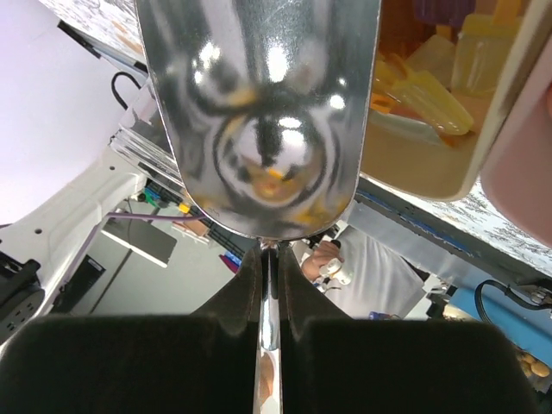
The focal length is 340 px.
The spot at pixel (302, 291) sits 92 millimetres from the camera.
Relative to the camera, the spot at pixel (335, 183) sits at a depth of 102 millimetres.
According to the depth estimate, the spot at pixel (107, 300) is 3258 millimetres from the camera.
